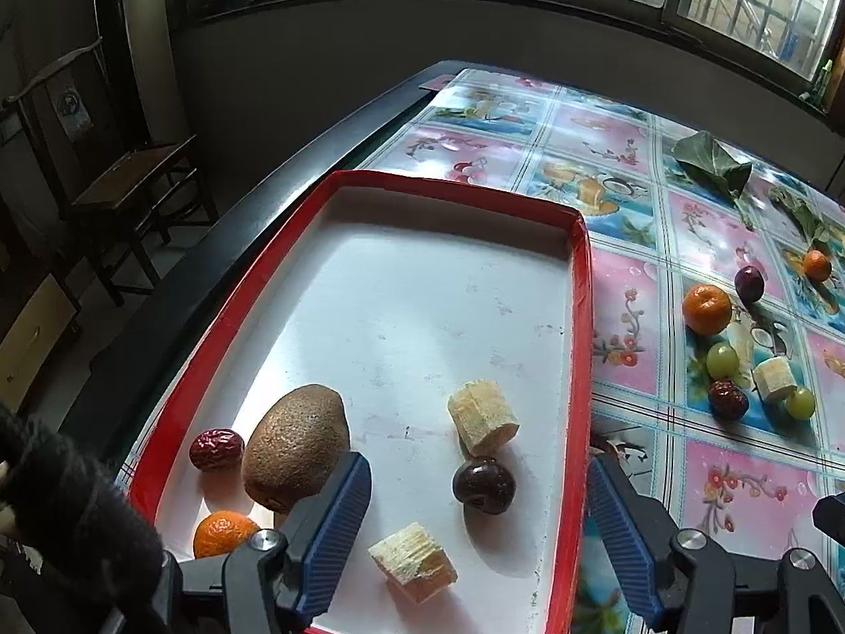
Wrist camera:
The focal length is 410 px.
(1) If the arm is centered on the dark plum and needs to be centered on the kiwi, does it move left or right in the camera view?
[A] right [B] left
Solution: B
(2) To reach the red date starting at the dark plum, which would be the wrong way to move in the image, right or left?
[A] left [B] right
Solution: B
